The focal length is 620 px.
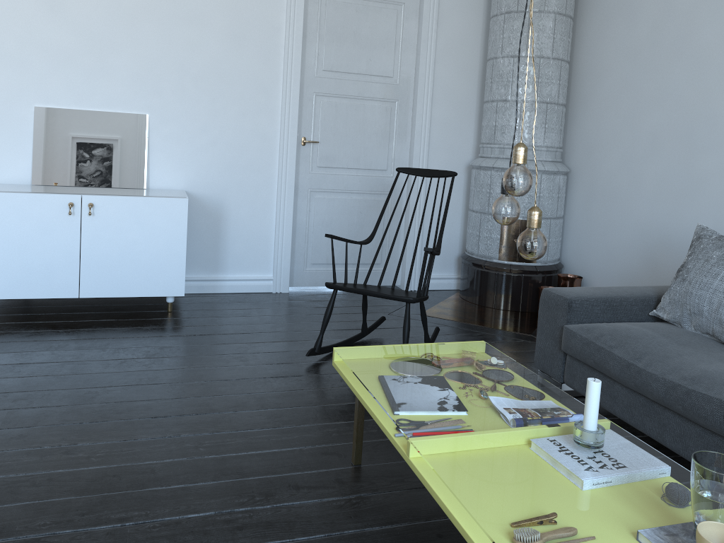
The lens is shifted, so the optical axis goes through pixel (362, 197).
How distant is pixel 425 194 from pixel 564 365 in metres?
2.24

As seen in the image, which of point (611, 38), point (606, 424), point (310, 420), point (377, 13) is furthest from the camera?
point (606, 424)

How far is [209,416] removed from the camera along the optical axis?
97.9 inches

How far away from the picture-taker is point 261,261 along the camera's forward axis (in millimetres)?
4565

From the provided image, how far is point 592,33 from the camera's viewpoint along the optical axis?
178 inches

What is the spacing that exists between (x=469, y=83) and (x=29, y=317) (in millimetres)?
3487

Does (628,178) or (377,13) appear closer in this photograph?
(628,178)

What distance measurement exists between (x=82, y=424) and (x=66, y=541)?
2.38 feet

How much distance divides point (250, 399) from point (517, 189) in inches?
66.6

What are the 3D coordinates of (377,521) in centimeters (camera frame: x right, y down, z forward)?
(5, 97, 186)

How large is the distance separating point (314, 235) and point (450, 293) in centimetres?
117

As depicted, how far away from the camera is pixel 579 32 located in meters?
4.65

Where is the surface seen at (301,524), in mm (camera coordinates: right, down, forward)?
(-177, 958, 1820)

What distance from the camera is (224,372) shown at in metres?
2.97

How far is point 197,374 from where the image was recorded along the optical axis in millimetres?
2926

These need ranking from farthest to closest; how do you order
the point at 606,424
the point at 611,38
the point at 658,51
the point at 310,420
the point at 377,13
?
the point at 606,424, the point at 377,13, the point at 611,38, the point at 658,51, the point at 310,420

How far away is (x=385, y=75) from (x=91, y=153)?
2.18 meters

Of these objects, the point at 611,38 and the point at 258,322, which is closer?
the point at 258,322

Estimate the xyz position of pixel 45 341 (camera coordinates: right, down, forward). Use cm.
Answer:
(-165, 75, 325)

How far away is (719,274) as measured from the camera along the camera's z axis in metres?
2.67

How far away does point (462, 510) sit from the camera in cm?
132

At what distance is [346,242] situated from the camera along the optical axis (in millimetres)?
3414
